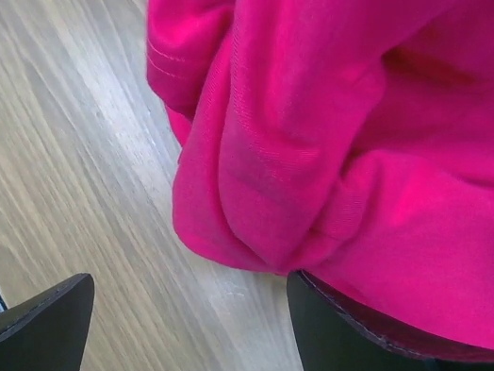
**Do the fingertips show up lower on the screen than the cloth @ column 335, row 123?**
Yes

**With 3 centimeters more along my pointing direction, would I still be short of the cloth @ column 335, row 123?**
No

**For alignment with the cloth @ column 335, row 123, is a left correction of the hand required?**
No

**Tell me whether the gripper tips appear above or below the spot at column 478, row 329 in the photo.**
Above

